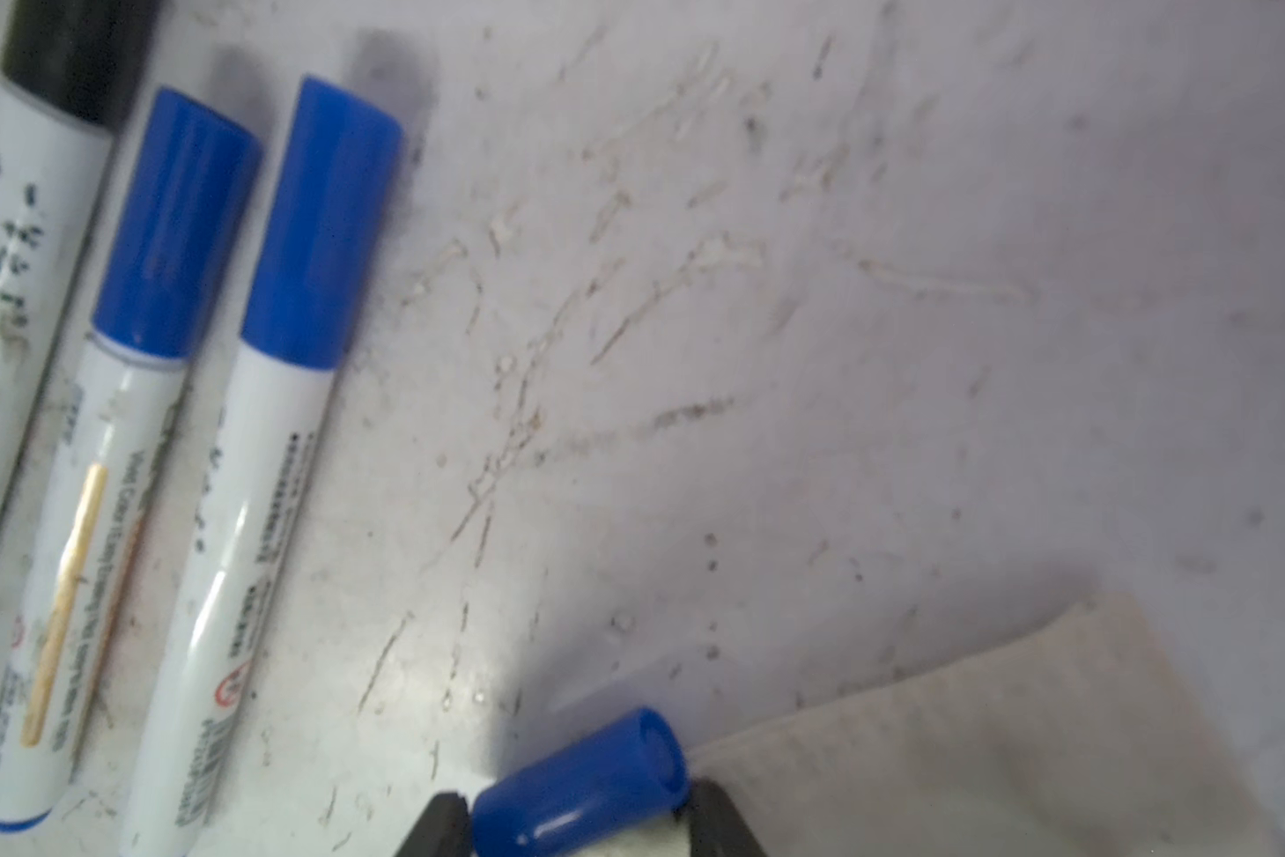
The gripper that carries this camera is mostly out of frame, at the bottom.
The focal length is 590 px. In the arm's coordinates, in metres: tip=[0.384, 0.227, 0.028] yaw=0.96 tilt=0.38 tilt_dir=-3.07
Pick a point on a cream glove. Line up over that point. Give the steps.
Cream glove: pixel (973, 794)
Going straight down, the gripper lands at: (566, 820)
Error right in the picture ≈ 0.057 m
Error up in the picture ≈ 0.013 m
Picture right, in the arm's axes = (cos(yaw), sin(yaw)) = (cos(0.96), sin(0.96)) = (0.574, 0.819)
Picture up, in the arm's axes = (-sin(yaw), cos(yaw)) = (-0.819, 0.574)
Move = error right * picture right + error up * picture up = 0.057 * (0.574, 0.819) + 0.013 * (-0.819, 0.574) = (0.022, 0.054) m
Target = tip + move = (0.384, 0.227) + (0.022, 0.054) = (0.406, 0.281) m
Length of the move = sqrt(0.022^2 + 0.054^2) = 0.058 m
Already lined up (within 0.02 m)? 0.058 >= 0.02, so no
